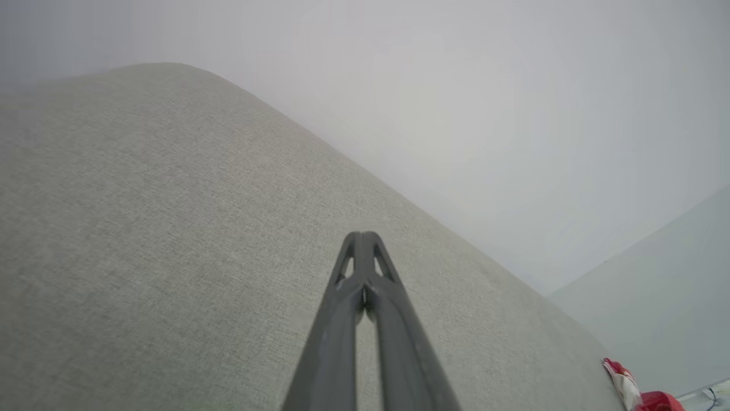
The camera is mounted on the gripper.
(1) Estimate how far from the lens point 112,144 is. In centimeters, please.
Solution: 22.3 cm
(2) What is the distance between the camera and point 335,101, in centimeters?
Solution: 54.1 cm
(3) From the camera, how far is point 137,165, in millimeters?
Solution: 222 mm
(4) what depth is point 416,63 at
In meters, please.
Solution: 0.492 m
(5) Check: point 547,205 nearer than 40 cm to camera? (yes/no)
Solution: No
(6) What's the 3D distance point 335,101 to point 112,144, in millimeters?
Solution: 381 mm
